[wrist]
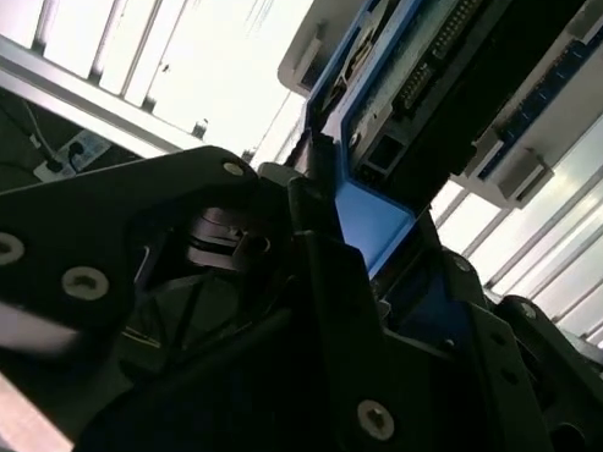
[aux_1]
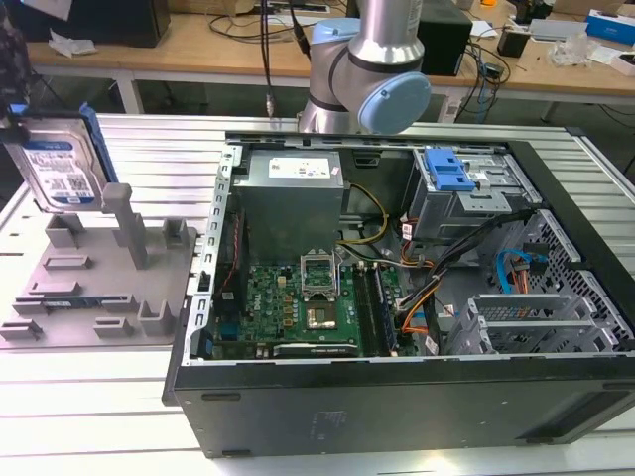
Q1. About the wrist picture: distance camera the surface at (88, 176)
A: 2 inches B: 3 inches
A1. B

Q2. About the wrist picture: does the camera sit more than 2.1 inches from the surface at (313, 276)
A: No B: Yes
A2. B

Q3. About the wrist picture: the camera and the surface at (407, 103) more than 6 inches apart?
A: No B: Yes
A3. A

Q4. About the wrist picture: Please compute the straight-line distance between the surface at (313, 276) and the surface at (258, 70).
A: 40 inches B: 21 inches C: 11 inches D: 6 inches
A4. C

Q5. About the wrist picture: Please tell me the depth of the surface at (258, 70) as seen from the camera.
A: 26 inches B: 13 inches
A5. B

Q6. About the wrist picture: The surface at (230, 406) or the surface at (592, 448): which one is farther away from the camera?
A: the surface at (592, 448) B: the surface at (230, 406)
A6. A

